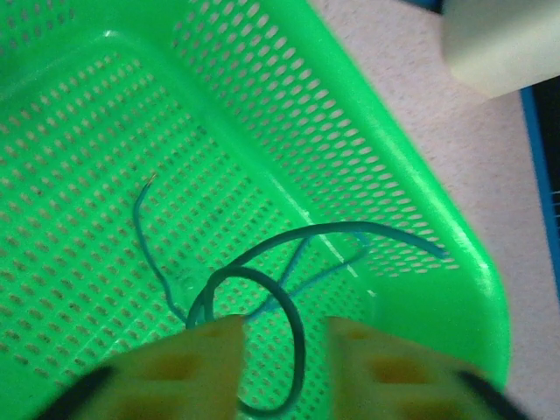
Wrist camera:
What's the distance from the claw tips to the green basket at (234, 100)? Estimated at 175 mm.
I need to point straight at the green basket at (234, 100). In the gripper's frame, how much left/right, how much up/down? Move the gripper 35 mm left and 35 mm up.
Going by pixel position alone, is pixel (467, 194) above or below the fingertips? Pixel (467, 194) appears above the fingertips in the shot.
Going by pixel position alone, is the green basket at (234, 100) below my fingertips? No.
